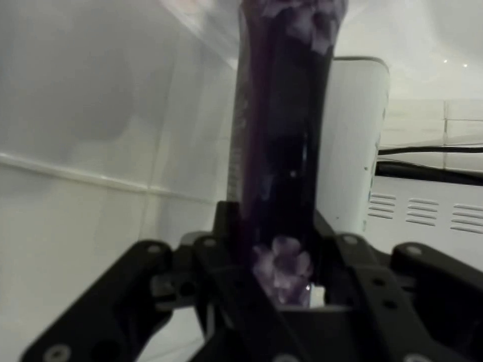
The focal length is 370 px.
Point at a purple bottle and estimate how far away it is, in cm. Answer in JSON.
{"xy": [288, 26], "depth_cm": 12.2}
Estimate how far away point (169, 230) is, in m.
0.25
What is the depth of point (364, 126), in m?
0.24
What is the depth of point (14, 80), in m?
0.15
